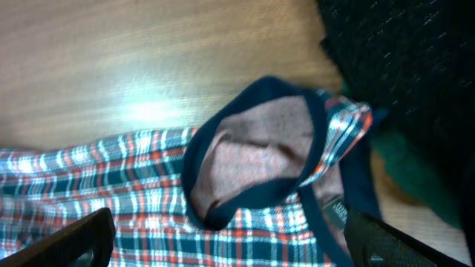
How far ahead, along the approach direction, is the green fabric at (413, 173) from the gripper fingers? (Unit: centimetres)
9.9 cm

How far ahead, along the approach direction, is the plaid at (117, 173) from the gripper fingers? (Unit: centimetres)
18.5 cm

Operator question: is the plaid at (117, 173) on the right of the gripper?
no

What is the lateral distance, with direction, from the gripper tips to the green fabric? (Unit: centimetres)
15.1 cm right

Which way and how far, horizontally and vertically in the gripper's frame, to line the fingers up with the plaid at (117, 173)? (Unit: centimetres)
15.2 cm left and 10.4 cm down

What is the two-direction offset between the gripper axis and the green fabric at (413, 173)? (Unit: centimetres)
15.1 cm right and 4.5 cm down

